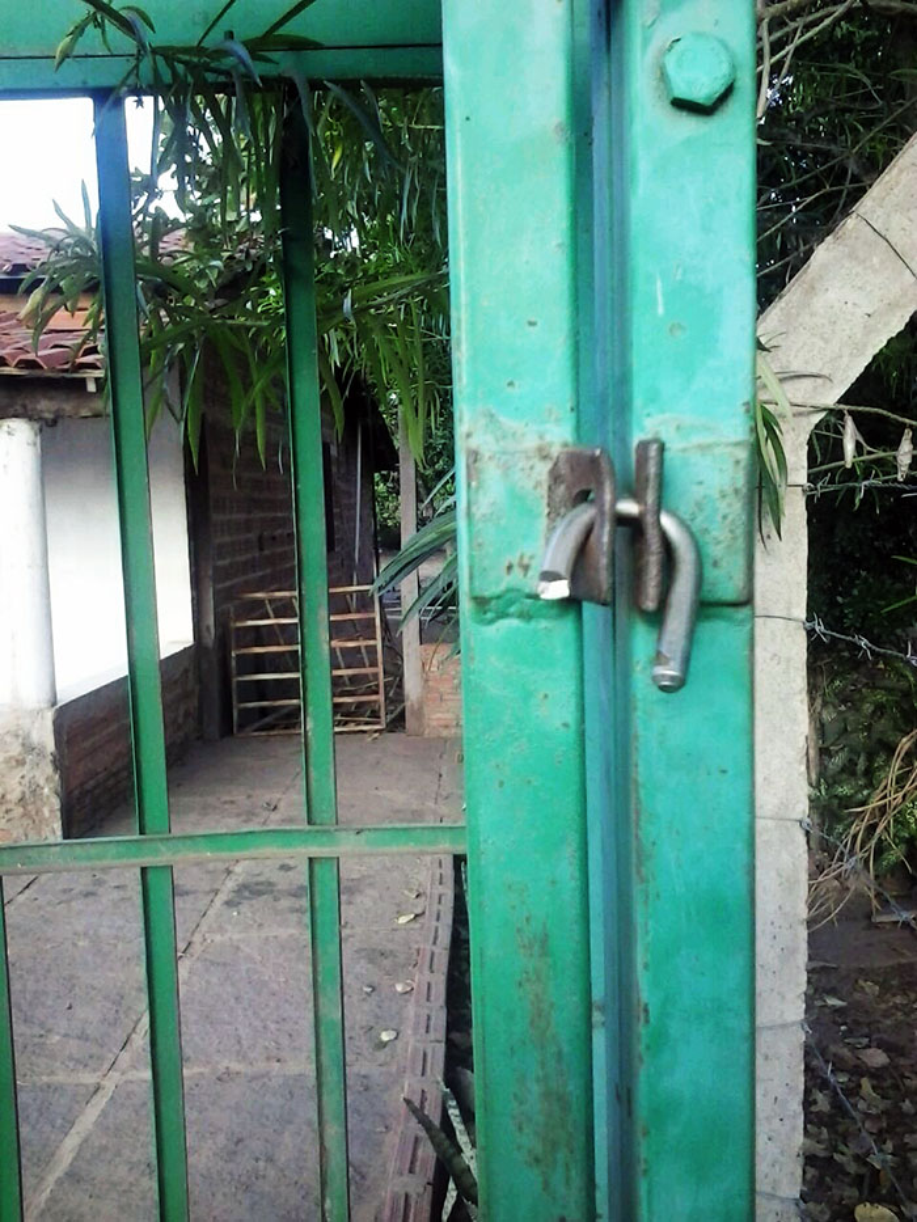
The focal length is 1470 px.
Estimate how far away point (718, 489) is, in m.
0.56
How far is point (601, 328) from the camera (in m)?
0.58
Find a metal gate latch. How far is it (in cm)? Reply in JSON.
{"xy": [596, 546], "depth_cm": 54.9}
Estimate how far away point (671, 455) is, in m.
0.56
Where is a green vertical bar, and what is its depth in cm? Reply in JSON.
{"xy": [143, 654], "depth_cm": 67.1}
